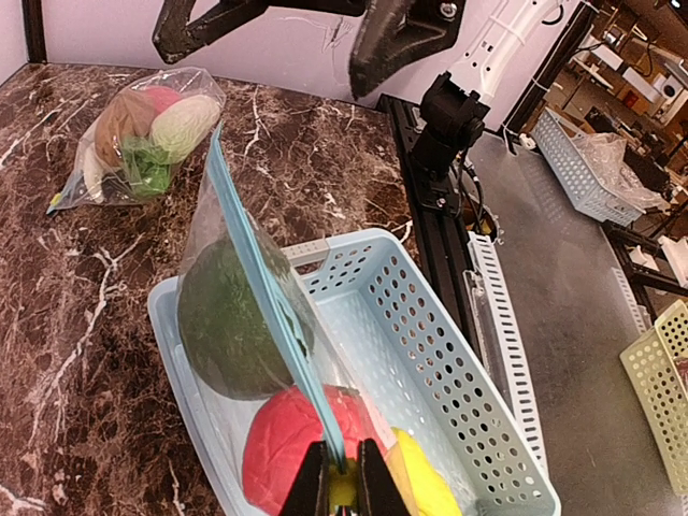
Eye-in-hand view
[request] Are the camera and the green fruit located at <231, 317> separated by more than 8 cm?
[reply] Yes
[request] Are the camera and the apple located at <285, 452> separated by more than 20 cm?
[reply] No
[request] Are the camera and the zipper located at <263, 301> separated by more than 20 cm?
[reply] No
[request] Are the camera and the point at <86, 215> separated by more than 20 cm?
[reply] Yes
